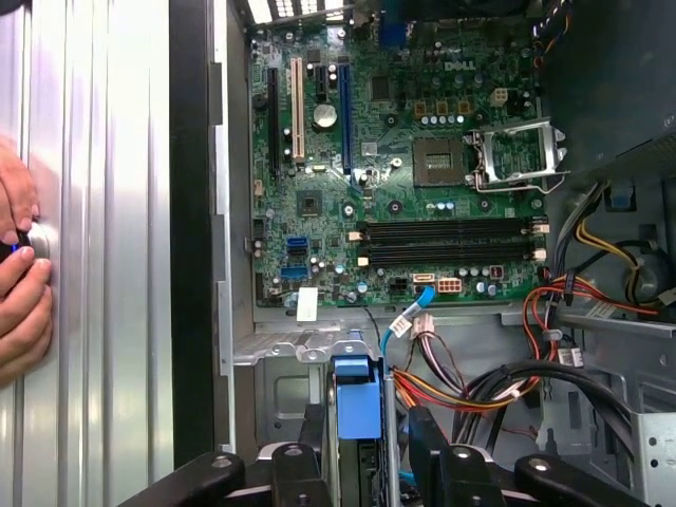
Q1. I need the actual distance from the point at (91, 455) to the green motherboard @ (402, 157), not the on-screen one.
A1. approx. 37.3 cm

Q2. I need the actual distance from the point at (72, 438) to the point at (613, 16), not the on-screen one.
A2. approx. 52.3 cm

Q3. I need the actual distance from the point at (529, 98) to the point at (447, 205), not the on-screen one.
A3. approx. 11.8 cm

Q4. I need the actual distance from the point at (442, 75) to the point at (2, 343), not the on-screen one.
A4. approx. 42.3 cm

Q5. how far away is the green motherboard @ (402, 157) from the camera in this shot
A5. approx. 35.1 cm

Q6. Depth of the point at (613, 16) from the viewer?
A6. approx. 26.3 cm

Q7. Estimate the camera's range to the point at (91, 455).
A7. approx. 36.1 cm

